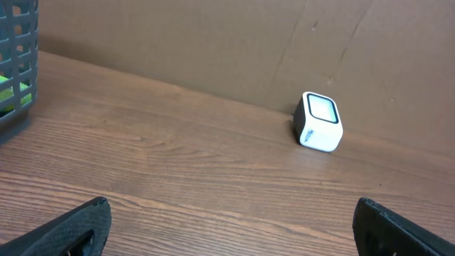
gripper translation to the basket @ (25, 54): left 248 mm, up 31 mm and forward 221 mm
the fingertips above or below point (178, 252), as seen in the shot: above
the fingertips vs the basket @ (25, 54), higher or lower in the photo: lower
